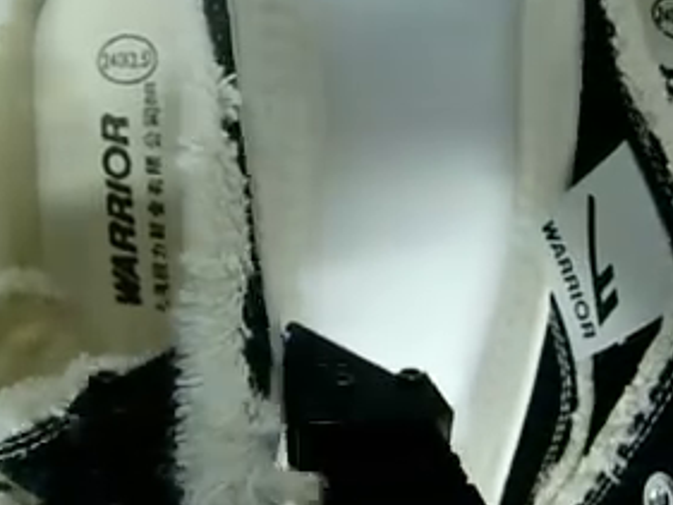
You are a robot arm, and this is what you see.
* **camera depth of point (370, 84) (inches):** 5.4
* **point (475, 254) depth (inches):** 5.7
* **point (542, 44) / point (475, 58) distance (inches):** 0.8
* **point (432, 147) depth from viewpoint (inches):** 5.5
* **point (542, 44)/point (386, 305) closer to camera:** point (542, 44)
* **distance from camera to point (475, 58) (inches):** 5.2
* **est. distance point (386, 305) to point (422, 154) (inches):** 1.8
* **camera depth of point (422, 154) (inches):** 5.5
